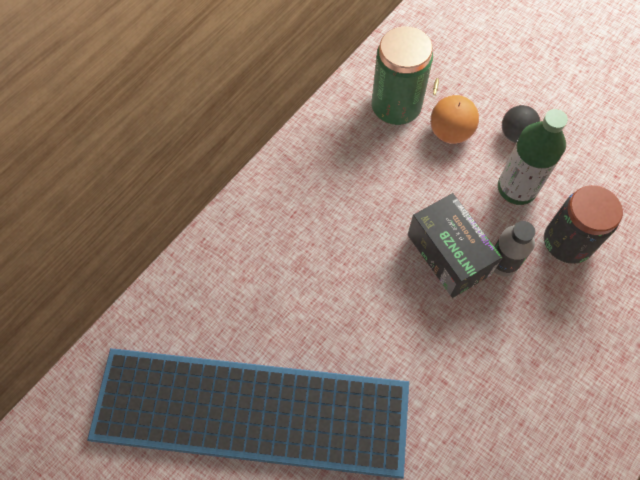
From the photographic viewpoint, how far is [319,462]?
865mm

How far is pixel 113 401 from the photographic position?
89.8cm

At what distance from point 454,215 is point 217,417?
17.49 inches

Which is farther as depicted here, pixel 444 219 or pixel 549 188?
pixel 549 188

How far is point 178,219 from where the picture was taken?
1.508m

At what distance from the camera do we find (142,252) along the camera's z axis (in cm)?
145.9

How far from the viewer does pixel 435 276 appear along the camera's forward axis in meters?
0.987

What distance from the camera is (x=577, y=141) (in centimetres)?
108.2

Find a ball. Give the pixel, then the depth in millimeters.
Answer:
(518, 121), 1033 millimeters

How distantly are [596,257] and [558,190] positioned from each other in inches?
4.91

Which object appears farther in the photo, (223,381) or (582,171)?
(582,171)

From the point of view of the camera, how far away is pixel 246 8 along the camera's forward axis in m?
1.231

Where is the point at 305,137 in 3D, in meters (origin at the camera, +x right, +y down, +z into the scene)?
(-0.025, -0.174, 1.091)

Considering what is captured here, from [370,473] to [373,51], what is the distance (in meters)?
0.721

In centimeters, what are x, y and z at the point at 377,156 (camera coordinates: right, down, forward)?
(9.6, -13.9, 107.4)

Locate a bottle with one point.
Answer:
(514, 247)

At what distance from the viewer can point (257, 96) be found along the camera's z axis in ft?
4.831

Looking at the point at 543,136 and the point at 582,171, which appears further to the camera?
the point at 582,171

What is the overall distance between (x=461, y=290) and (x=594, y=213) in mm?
214
